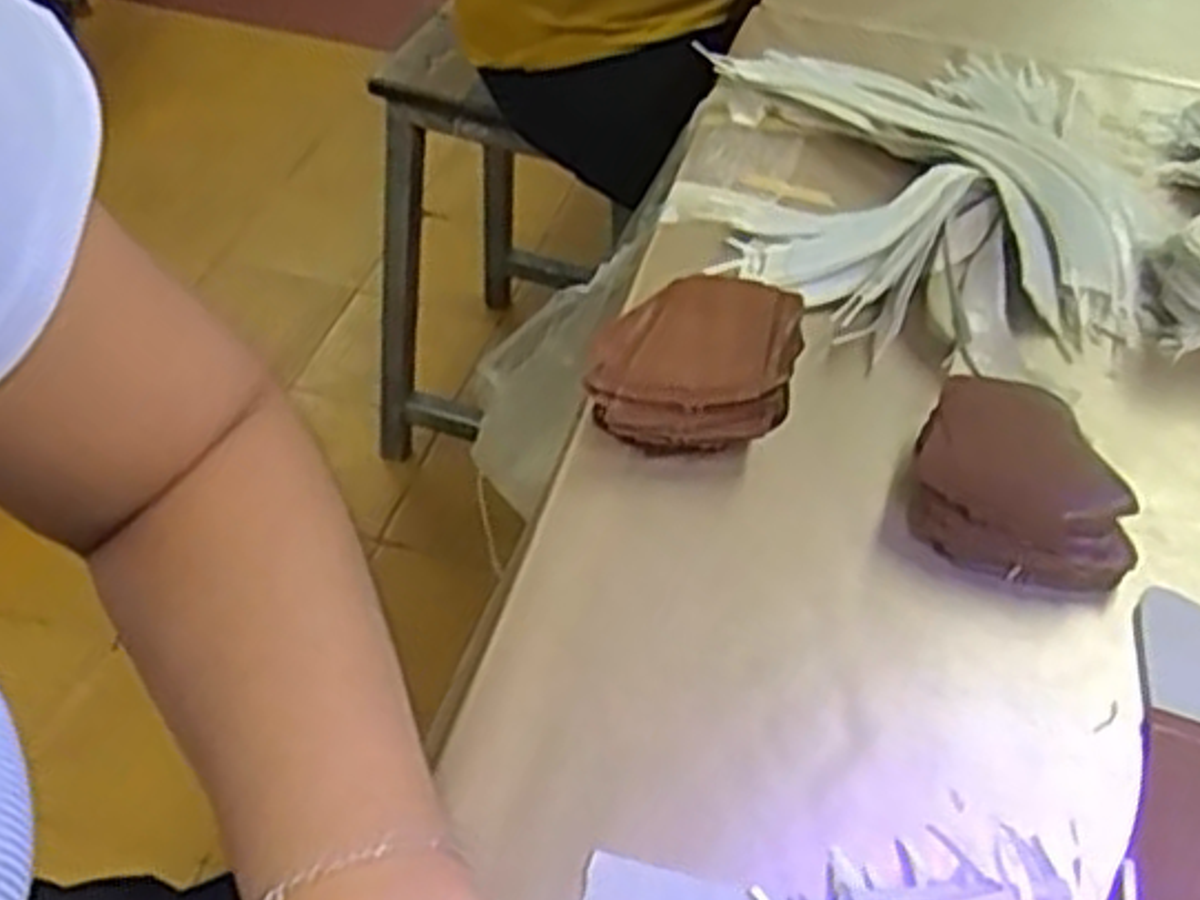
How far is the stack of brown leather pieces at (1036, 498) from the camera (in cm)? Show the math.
Edge pixels: (904, 500), (1137, 500)
True size ~ 9.6 cm
Size in pixels = 1137 - 904 = 233 px
Focal length ~ 1260 px
Depth = focal length * true size / size in pixels = 1260 * 9.6 / 233 = 51.9 cm
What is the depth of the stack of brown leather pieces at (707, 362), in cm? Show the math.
Edge pixels: (590, 354), (800, 354)
True size ~ 9.2 cm
Size in pixels = 800 - 590 = 210 px
Depth = focal length * true size / size in pixels = 1260 * 9.2 / 210 = 55.2 cm
